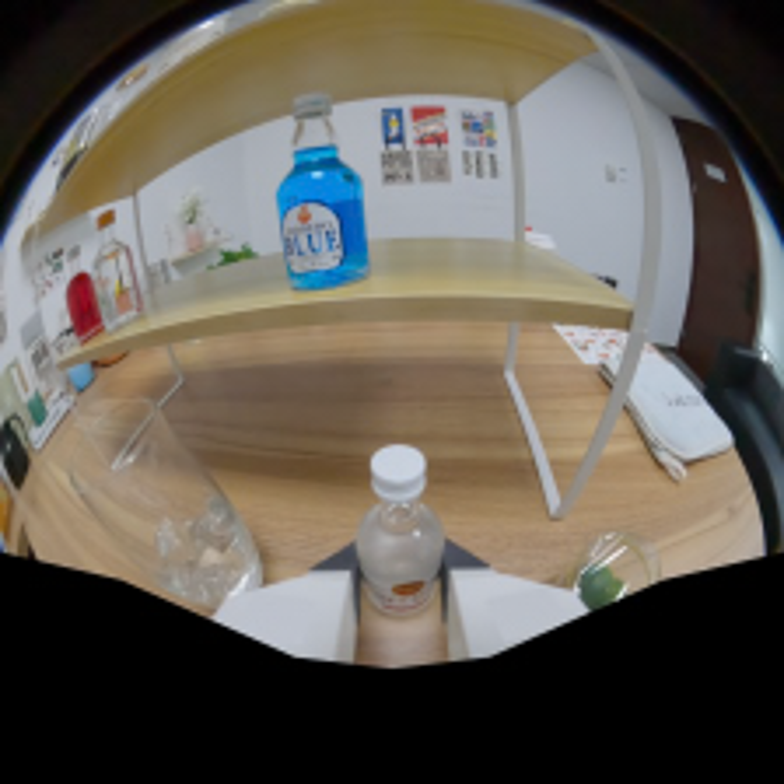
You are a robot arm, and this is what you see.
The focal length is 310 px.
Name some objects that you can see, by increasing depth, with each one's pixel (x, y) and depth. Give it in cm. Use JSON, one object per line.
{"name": "glass with green lime", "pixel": [617, 565], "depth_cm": 10.7}
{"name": "blue liquid bottle", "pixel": [323, 236], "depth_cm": 11.1}
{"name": "potted flower", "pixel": [190, 208], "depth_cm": 96.7}

